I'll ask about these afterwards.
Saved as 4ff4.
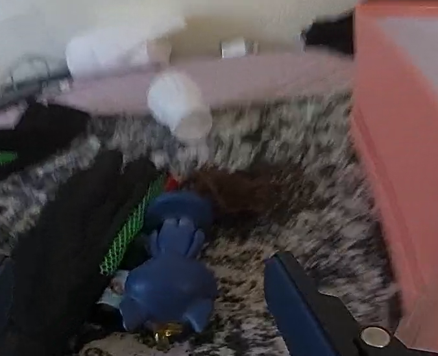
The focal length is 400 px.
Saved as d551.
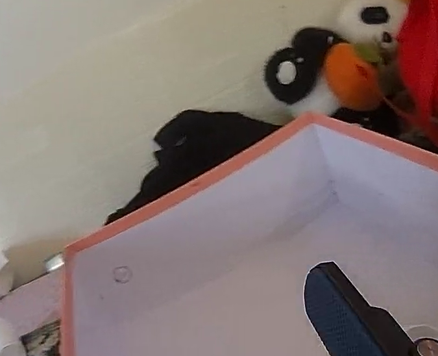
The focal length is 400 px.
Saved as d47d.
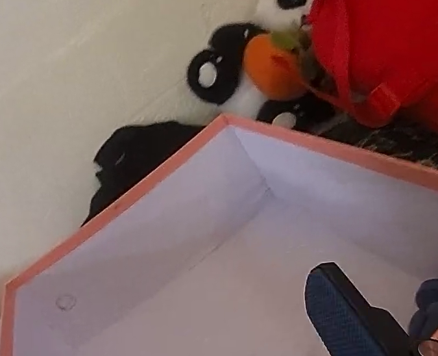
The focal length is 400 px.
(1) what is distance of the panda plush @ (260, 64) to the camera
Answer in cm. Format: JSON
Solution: {"estimate_cm": 52.7}
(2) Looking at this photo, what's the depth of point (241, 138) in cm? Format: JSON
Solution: {"estimate_cm": 43.4}
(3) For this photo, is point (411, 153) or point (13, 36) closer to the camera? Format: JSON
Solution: {"estimate": "point (411, 153)"}
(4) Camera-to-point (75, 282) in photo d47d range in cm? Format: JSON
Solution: {"estimate_cm": 40.5}
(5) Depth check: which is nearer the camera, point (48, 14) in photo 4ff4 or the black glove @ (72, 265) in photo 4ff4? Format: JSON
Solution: {"estimate": "black glove @ (72, 265) in photo 4ff4"}
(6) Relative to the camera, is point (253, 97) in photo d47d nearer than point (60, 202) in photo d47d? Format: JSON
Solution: {"estimate": true}
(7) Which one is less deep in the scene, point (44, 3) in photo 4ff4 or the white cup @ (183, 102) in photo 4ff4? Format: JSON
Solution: {"estimate": "white cup @ (183, 102) in photo 4ff4"}
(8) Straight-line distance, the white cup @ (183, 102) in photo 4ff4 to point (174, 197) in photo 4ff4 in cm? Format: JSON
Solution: {"estimate_cm": 13.7}
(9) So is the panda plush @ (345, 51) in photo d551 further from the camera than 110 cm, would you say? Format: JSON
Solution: {"estimate": false}
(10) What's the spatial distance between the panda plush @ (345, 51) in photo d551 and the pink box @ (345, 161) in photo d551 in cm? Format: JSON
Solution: {"estimate_cm": 19.6}
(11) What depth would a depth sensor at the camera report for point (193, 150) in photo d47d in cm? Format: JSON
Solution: {"estimate_cm": 42.8}
